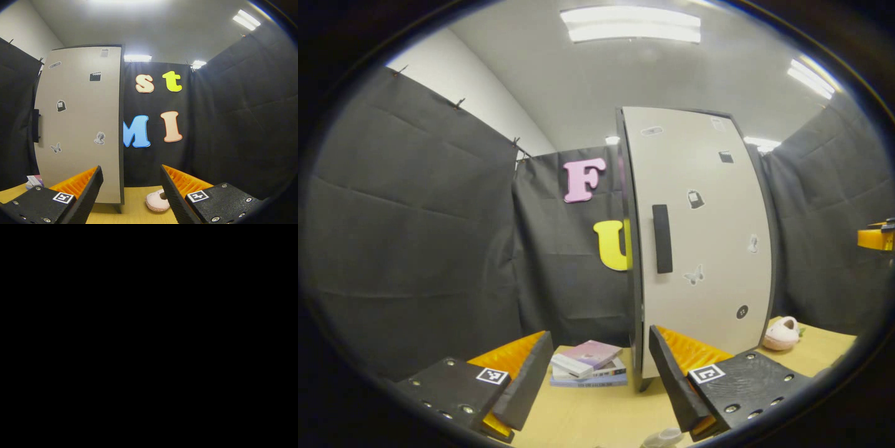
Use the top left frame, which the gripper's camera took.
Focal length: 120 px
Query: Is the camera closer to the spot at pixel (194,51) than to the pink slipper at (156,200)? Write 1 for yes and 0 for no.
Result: 0
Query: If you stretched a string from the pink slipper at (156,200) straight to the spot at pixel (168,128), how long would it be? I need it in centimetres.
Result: 67.1 cm
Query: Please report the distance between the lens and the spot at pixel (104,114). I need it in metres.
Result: 0.394 m
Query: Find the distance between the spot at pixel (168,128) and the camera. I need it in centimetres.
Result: 101.8 cm
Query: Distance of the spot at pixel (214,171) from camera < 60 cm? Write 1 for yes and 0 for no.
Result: 0
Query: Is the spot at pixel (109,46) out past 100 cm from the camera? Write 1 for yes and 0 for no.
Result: 0
